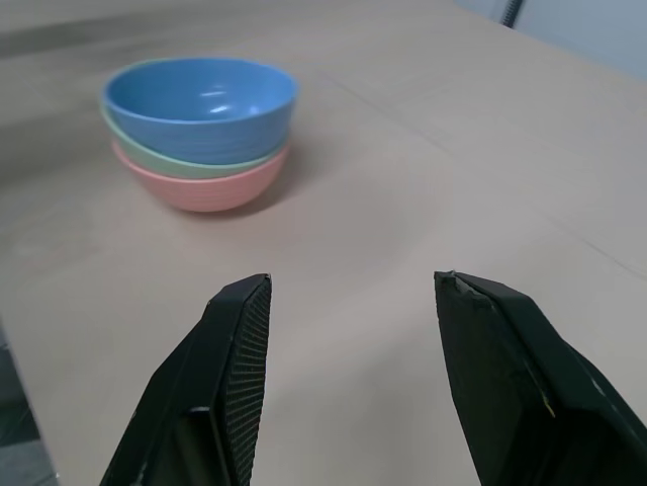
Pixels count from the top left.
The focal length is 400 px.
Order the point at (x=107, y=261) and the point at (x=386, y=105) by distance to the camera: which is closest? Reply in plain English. In the comparison between the point at (x=107, y=261) and the point at (x=386, y=105), the closer to the camera is the point at (x=107, y=261).
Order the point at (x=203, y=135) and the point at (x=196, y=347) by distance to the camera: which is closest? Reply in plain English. In the comparison between the point at (x=203, y=135) and the point at (x=196, y=347), the closer to the camera is the point at (x=196, y=347).
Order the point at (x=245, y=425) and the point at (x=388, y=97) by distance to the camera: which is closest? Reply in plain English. In the comparison between the point at (x=245, y=425) and the point at (x=388, y=97), the closer to the camera is the point at (x=245, y=425).
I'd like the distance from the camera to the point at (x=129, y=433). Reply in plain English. Seen from the camera, the point at (x=129, y=433) lies at a depth of 57 mm.
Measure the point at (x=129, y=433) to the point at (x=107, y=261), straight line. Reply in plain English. A straight line from the point at (x=129, y=433) to the point at (x=107, y=261) would be 257 mm long.
